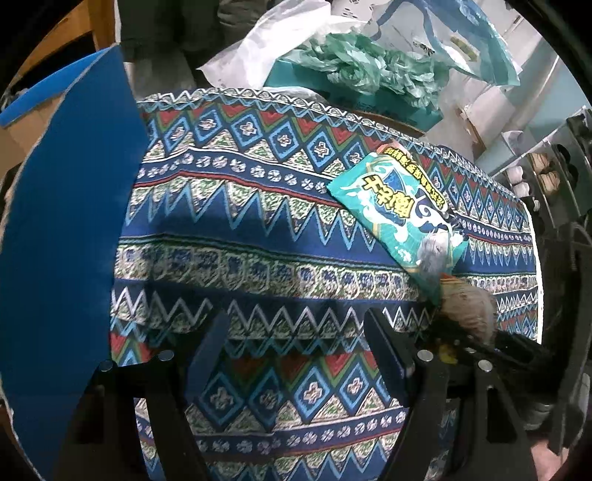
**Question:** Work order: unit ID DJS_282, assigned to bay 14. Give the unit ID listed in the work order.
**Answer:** The unit ID is DJS_282.

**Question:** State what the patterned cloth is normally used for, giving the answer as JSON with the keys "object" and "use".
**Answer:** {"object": "patterned cloth", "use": "covering and decorating a surface such as a table"}

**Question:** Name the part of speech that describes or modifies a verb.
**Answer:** An adverb

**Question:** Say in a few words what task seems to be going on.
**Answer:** Picking up a packaged snack

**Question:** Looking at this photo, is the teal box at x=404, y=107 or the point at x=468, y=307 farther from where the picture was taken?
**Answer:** The teal box

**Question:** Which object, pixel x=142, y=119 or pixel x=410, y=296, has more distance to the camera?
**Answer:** Pixel x=410, y=296

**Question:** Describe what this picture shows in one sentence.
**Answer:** Black grippers reach over a table covered with a blue patterned cloth, where a shiny teal packet lies near the right side and a blue box stands on the left.

